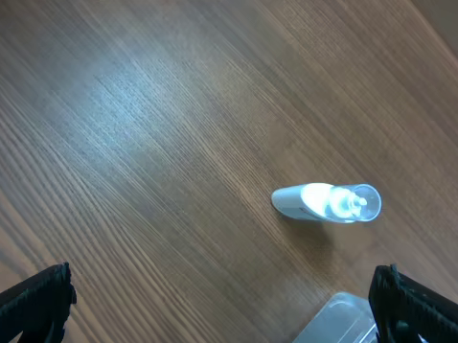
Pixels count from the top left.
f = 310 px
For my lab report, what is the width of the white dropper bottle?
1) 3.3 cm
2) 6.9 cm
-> 1
